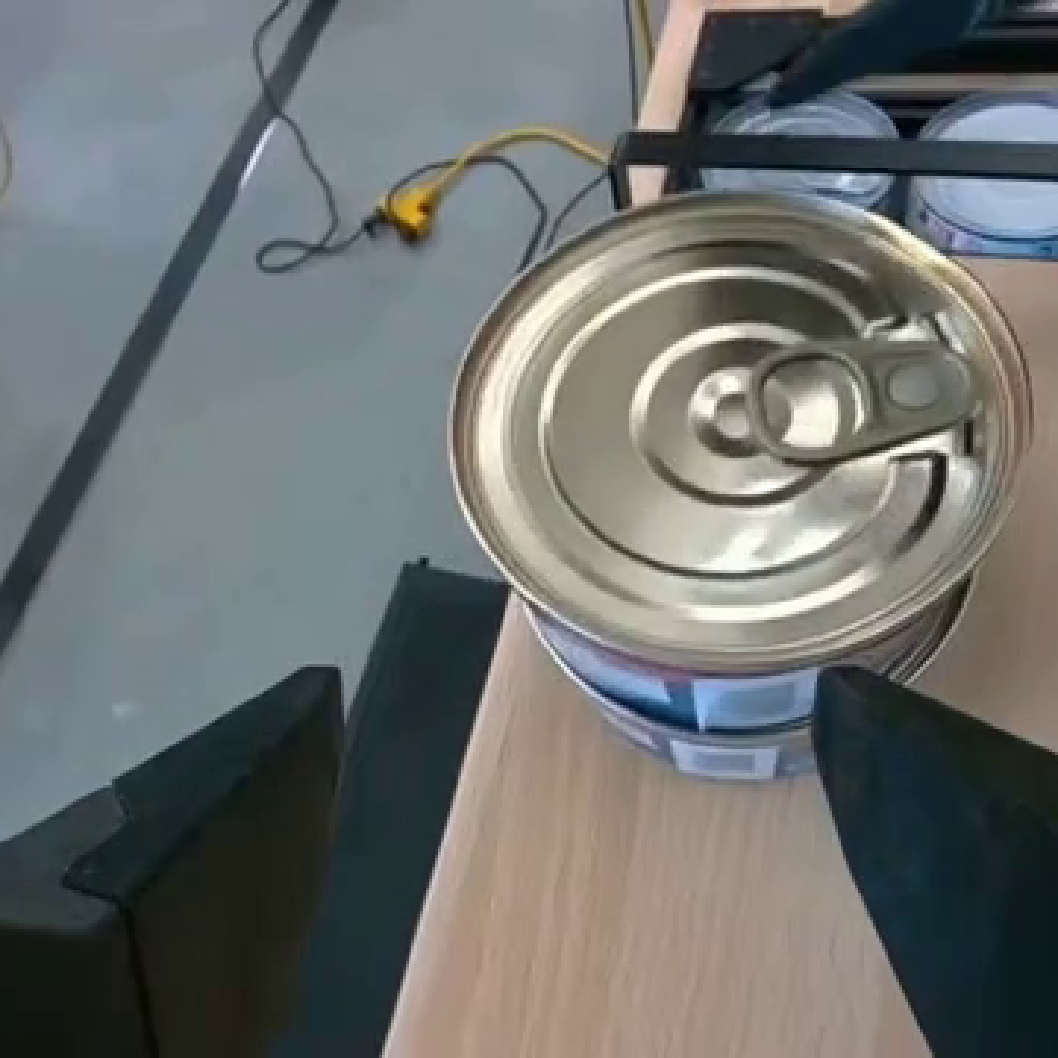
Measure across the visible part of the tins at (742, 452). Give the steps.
Actual span ≈ 8.8 cm
Edge pixels: (539, 627), (959, 267)
Span in the image = √((959 − 539)² + (627 − 267)²) = 553 px
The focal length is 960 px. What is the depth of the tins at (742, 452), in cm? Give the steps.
Distance = focal length × actual span / span in the image = 960 × 8.8 / 553 = 15.3 cm
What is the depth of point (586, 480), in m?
0.15
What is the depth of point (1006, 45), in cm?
45.1
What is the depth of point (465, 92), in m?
1.83
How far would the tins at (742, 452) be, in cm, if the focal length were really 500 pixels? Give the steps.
Distance = focal length × actual span / span in the image = 500 × 8.8 / 553 = 8.0 cm
